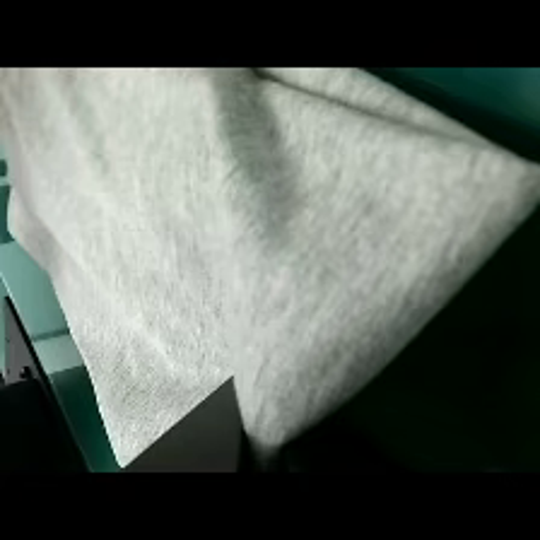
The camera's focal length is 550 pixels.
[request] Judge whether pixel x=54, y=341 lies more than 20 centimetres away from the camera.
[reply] Yes.
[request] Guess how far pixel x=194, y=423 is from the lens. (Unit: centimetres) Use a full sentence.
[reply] Along the camera's viewing axis, pixel x=194, y=423 is 12.4 centimetres out.
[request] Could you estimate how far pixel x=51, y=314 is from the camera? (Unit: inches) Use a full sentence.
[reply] From the viewpoint of this photo, pixel x=51, y=314 is 19.0 inches away.
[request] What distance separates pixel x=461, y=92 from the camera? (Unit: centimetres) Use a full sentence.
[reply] In this image, the depth of pixel x=461, y=92 is roughly 12.7 centimetres.
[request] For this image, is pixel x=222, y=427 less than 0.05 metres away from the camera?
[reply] No.
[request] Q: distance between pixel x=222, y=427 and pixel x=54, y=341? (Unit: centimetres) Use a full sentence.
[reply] Pixel x=54, y=341 lies at a distance from pixel x=222, y=427 of about 40.2 centimetres.
